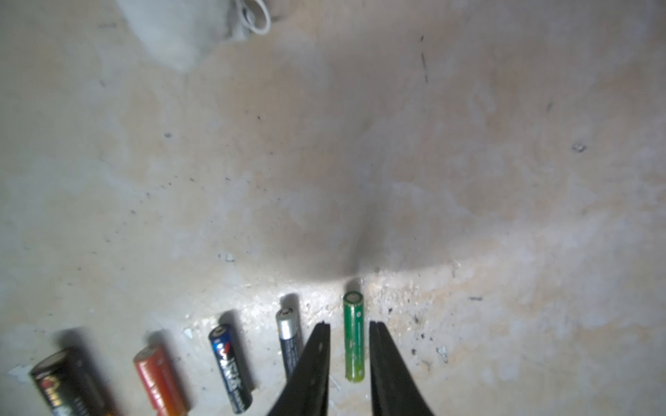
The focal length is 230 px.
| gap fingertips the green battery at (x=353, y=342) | 0.02m |
